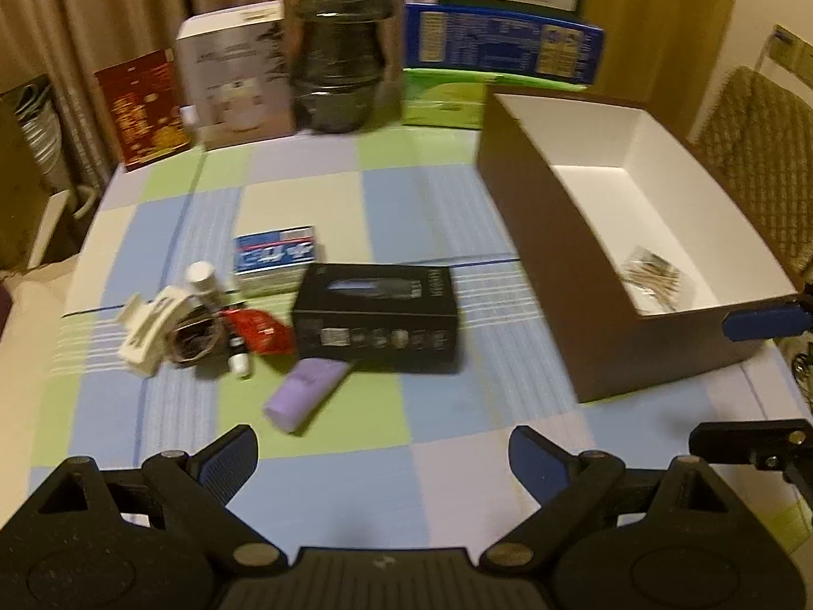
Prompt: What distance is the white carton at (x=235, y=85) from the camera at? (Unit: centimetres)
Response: 47.9 centimetres

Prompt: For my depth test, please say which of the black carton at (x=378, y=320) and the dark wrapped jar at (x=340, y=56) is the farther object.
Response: The dark wrapped jar

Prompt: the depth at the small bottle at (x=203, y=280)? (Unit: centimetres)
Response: 35.6 centimetres

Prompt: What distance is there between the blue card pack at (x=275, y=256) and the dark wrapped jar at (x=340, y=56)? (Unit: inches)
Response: 11.5 inches

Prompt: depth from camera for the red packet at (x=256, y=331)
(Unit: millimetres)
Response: 337 millimetres

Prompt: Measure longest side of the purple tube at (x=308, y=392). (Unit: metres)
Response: 0.068 metres

